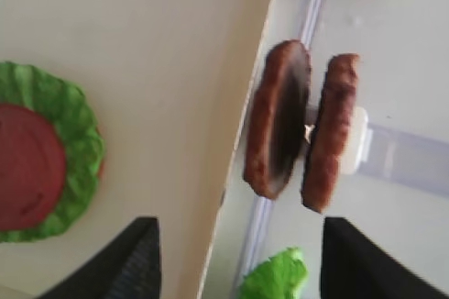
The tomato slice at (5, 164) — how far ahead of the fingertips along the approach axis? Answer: Approximately 17.1 centimetres.
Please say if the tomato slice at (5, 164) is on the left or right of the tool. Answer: Left for the tomato slice at (5, 164).
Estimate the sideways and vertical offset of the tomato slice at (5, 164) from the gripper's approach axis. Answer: It's 15.4 centimetres left and 4.8 centimetres down.
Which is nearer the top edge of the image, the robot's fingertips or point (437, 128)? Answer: Point (437, 128) is closer to the top edge than the robot's fingertips.
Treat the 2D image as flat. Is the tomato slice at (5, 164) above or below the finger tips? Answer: The tomato slice at (5, 164) appears above the finger tips in the 2D image.
